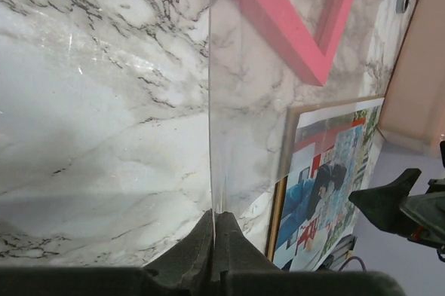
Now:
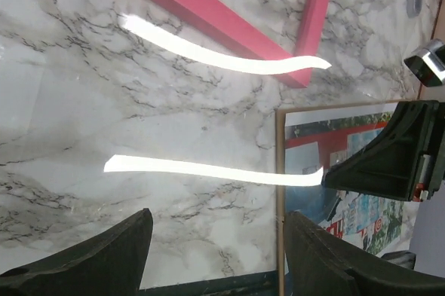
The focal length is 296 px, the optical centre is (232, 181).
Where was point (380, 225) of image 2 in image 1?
[341, 217]
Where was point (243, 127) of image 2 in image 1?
[258, 129]
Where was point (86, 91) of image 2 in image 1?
[90, 84]
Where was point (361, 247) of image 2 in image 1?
[326, 239]
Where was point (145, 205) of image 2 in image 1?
[151, 233]
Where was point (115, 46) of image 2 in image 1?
[134, 16]
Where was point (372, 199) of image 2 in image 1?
[340, 194]
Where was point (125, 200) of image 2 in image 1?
[129, 231]
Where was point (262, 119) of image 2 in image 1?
[275, 119]
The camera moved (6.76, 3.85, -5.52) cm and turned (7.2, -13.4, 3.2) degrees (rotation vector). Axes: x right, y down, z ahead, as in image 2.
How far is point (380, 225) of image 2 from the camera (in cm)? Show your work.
Same point in image 1: (341, 217)
Lens distortion: small
Corrected for the turn = (341, 217) rotated by (-7.2, 13.4, -3.2) degrees = (436, 254)
Disparity in x = 436 − 380 = 56 px
Pixels from centre = 436 − 232 = 204 px
Depth = (focal length × move right − pixels from centre × move ahead) ÷ disparity = (296 × 6.76 − 204 × (-5.52)) ÷ 56 = (2000.96 − (-1126.08)) ÷ 56 = 3127.04 ÷ 56 = 55.8 cm
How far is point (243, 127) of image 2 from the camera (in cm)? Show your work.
Same point in image 1: (258, 129)
Lens distortion: small
Corrected for the turn = (258, 129) rotated by (-7.2, 13.4, -3.2) degrees = (328, 162)
Disparity in x = 328 − 243 = 85 px
Pixels from centre = 328 − 232 = 96 px
Depth = (focal length × move right − pixels from centre × move ahead) ÷ disparity = (296 × 6.76 − 96 × (-5.52)) ÷ 85 = (2000.96 − (-529.92)) ÷ 85 = 2530.88 ÷ 85 = 29.8 cm
